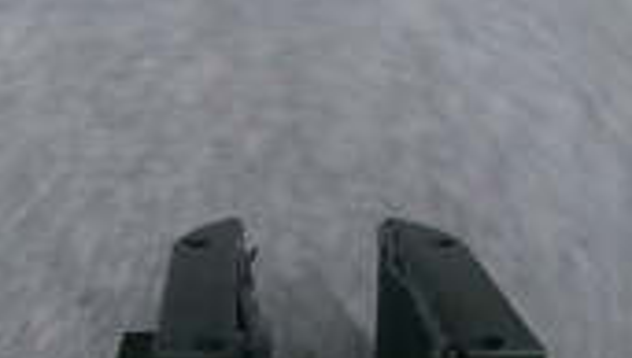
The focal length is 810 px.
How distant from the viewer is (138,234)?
0.377 ft

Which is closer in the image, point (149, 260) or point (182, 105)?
point (149, 260)

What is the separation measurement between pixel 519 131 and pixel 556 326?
0.036 m

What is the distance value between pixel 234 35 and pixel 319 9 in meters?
0.016

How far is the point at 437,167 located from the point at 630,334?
0.039 m

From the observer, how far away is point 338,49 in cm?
14.3

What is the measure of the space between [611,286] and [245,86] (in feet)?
0.219

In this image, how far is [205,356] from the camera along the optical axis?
0.228 ft

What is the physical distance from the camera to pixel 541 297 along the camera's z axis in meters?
0.123

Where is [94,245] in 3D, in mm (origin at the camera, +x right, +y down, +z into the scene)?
(-33, 10, 116)

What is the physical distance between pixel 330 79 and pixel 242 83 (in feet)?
0.050

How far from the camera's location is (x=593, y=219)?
0.435 feet

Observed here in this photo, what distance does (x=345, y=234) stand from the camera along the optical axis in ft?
0.364

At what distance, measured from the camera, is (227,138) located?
133 millimetres

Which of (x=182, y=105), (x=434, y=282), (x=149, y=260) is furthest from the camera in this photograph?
(x=182, y=105)

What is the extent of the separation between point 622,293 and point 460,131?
0.036 m

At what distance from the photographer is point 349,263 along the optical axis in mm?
107

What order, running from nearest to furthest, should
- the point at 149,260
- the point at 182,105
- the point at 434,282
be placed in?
the point at 434,282 → the point at 149,260 → the point at 182,105

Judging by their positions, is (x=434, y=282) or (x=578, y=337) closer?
(x=434, y=282)

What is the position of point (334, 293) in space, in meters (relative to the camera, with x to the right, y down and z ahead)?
(0.002, 0.015, 0.105)

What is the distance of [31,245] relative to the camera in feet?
0.397

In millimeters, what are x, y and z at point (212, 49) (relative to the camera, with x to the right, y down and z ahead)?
(-18, -22, 140)
